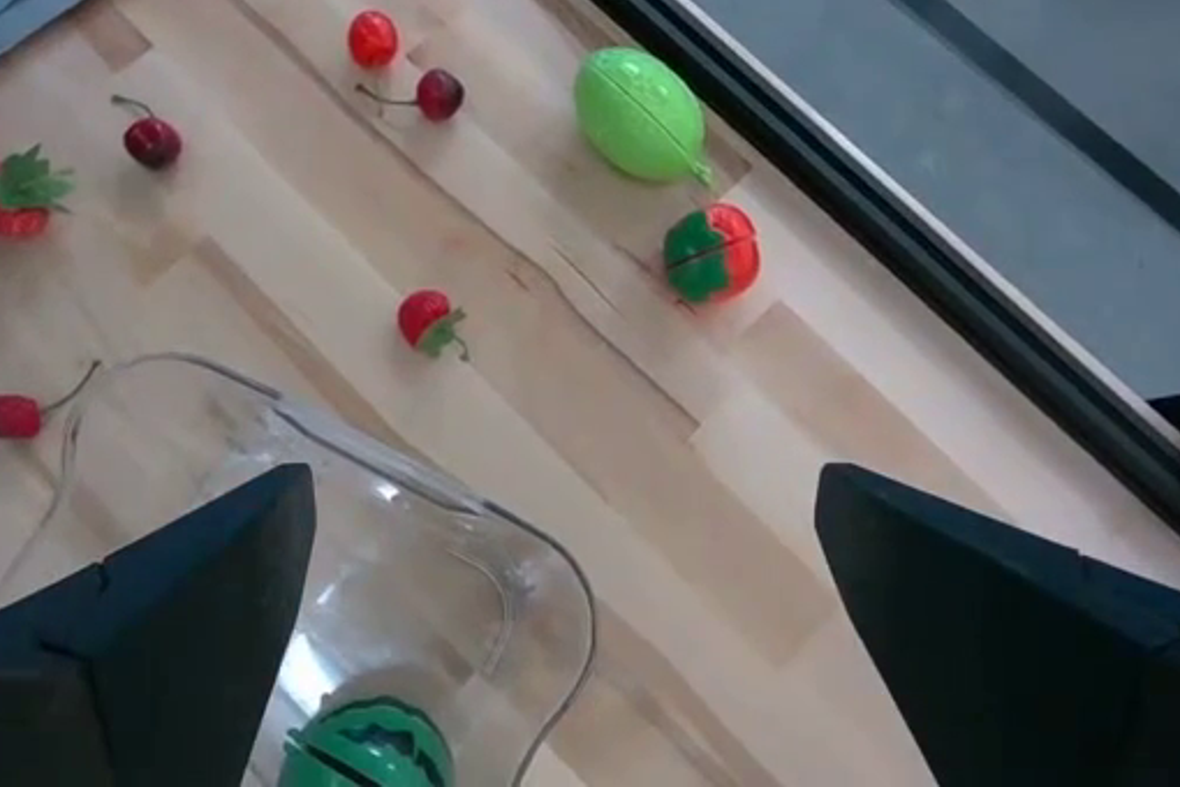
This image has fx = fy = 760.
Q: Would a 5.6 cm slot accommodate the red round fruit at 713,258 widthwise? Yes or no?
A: Yes
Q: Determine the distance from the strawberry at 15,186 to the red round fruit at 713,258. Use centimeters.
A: ~29.7 cm
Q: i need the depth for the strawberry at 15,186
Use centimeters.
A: ~31.5 cm
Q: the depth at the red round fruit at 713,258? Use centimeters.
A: ~32.3 cm
